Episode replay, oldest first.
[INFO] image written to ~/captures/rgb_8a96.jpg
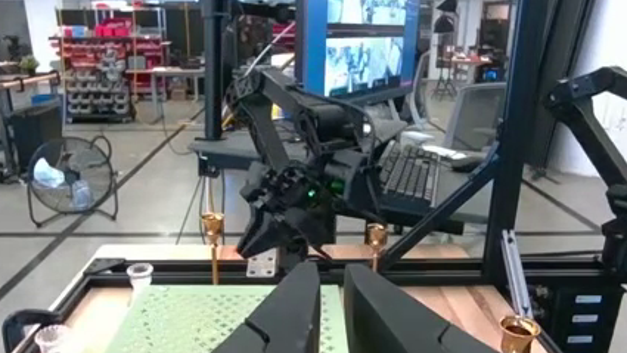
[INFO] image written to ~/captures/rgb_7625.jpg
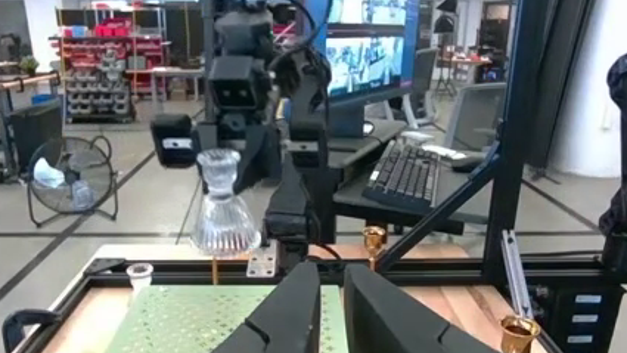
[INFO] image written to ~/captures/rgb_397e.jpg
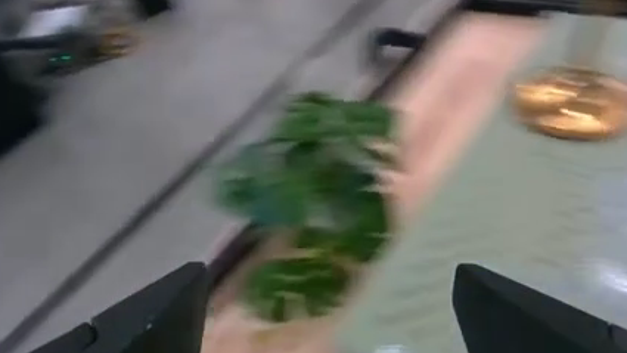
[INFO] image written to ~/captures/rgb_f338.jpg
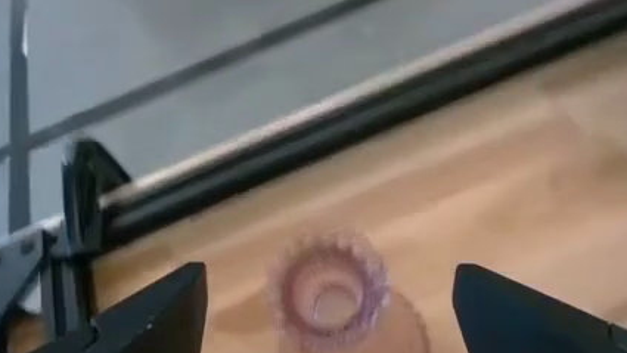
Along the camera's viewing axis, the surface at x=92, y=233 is 0.22 m out.
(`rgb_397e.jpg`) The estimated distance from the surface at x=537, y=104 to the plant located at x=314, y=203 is 0.17 m.
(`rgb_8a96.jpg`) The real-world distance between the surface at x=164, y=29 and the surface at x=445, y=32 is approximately 2.46 m.
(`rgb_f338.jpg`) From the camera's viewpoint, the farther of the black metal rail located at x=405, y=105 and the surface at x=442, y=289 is the black metal rail located at x=405, y=105.
